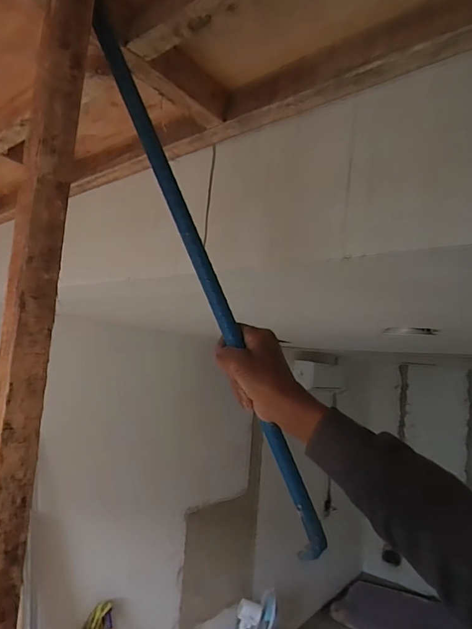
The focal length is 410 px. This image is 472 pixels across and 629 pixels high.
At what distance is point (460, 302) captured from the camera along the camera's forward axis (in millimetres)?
1057

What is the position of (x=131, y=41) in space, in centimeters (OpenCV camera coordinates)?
(-13.7, -35.7, 55.1)

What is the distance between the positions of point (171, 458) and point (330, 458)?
207.5cm

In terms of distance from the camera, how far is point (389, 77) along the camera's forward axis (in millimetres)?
564

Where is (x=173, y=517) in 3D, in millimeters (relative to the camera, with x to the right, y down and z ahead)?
(-350, 1142, 2279)

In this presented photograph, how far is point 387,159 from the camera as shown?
56.0cm

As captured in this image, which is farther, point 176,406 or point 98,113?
point 176,406

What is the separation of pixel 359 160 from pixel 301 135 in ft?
0.386

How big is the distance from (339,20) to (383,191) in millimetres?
239

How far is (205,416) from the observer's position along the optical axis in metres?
2.364

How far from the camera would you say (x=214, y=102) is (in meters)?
0.696

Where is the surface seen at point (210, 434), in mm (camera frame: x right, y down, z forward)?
(-150, 699, 2385)

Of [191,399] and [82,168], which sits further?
[191,399]

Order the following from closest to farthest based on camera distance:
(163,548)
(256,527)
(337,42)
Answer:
(337,42) → (163,548) → (256,527)

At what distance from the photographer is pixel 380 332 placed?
148.9 centimetres

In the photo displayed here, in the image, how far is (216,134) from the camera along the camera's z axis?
73.1 cm

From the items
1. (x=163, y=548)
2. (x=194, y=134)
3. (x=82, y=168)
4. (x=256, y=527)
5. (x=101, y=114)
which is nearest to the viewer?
(x=194, y=134)

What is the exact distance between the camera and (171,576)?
2240 mm

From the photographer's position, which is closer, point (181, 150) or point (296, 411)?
point (296, 411)

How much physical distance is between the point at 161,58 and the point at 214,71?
0.268 feet

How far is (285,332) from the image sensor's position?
2194mm

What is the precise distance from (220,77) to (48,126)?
35.2 cm

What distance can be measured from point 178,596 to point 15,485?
93.21 inches
